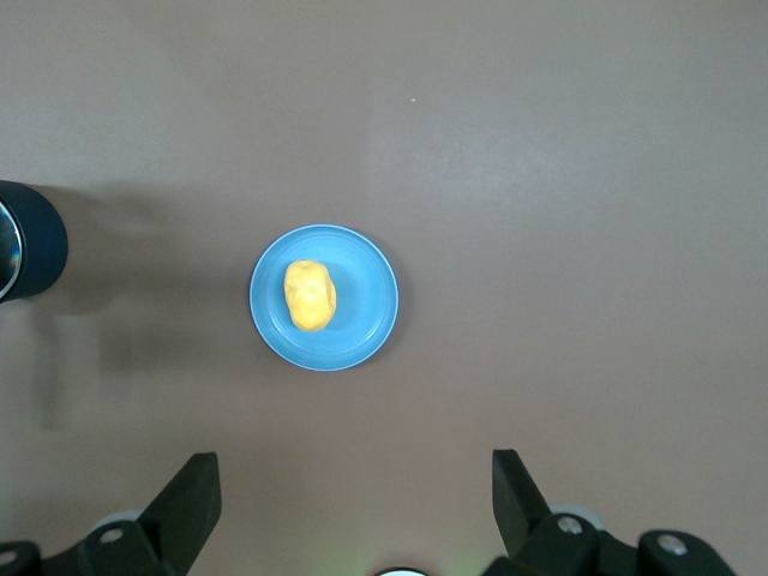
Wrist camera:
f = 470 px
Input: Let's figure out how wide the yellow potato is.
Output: about 6 cm
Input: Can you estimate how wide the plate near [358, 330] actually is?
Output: about 20 cm
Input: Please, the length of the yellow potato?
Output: about 9 cm
